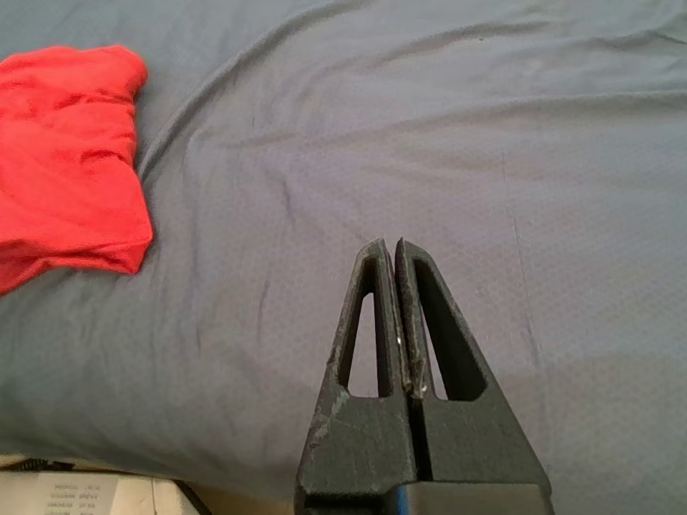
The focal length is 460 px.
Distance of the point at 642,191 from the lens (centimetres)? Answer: 33.3 cm
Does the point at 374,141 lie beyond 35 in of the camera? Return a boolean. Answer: False
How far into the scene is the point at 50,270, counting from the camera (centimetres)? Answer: 33.1 cm
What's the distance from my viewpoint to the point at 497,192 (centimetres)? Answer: 33.8 cm
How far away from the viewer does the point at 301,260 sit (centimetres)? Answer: 31.9 cm
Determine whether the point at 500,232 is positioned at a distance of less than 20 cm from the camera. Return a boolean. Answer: False
